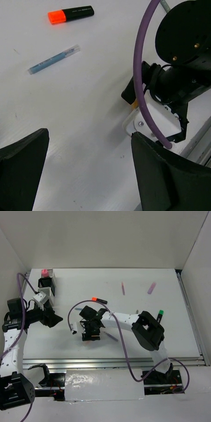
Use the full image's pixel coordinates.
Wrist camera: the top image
Query: Do we move right or left to line up with the blue pen seen at column 53, row 59?
Result: I'd say left.
Query: how far do I still have to push forward to be even with the orange-capped black marker seen at column 70, row 14
Result: 34.1 cm.
Query: Does the orange-capped black marker seen at column 70, row 14 appear on the left or right relative to the tool tip?
Result: Left, as far as I can tell.
Query: Forward distance along the approach axis, fingertips to the blue pen seen at column 53, row 59?
Result: Close to 23.7 cm.
